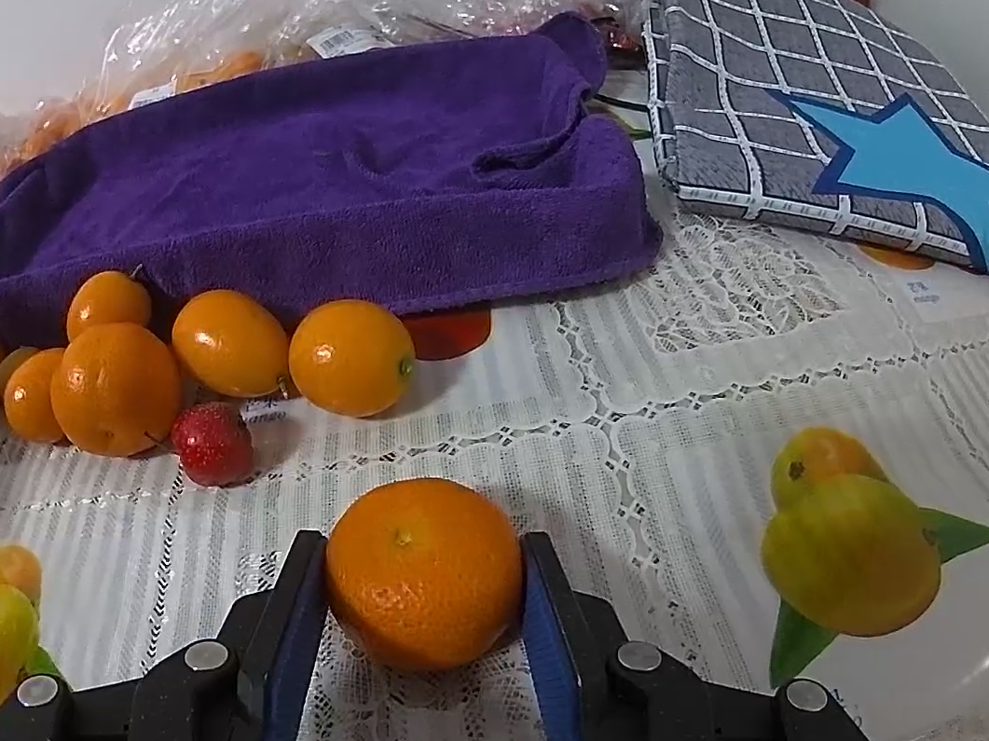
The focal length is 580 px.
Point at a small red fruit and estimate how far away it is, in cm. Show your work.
Location: (212, 437)
Opposite edges: (199, 404), (226, 484)
Size in the image = √((226 − 199)² + (484 − 404)²) = 84 px
Real size ≈ 2.3 cm
Depth = focal length × real size ÷ size in the image = 580 × 2.3 ÷ 84 = 15.9 cm
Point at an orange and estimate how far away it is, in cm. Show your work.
Location: (423, 576)
Opposite edges: (325, 574), (522, 574)
Size in the image = 522 − 325 = 197 px
Real size ≈ 3.7 cm
Depth = focal length × real size ÷ size in the image = 580 × 3.7 ÷ 197 = 10.9 cm
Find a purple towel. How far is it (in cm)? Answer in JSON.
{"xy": [423, 177], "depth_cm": 24.0}
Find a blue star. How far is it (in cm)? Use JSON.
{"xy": [879, 152], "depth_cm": 19.1}
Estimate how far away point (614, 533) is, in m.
0.129
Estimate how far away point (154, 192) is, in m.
0.292
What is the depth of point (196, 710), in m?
0.064
